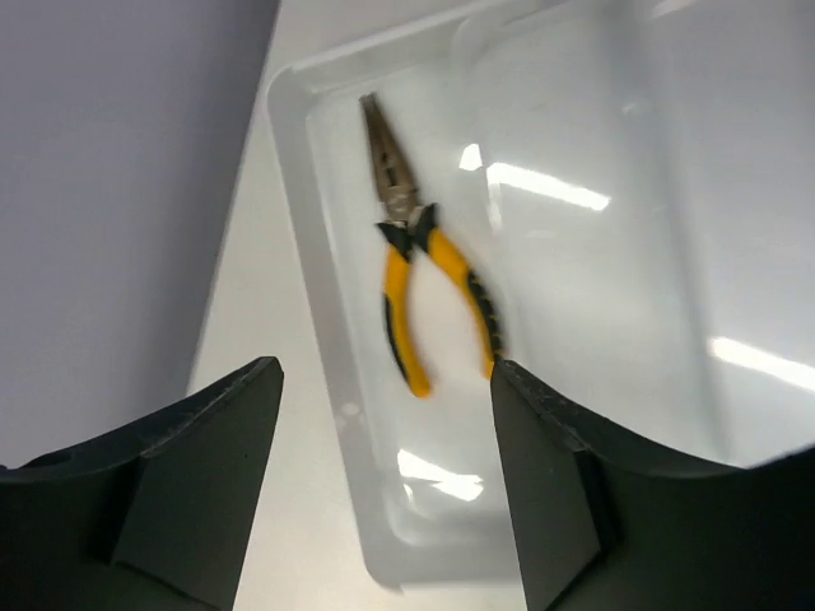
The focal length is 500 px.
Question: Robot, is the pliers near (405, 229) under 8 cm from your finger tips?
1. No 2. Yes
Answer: 1

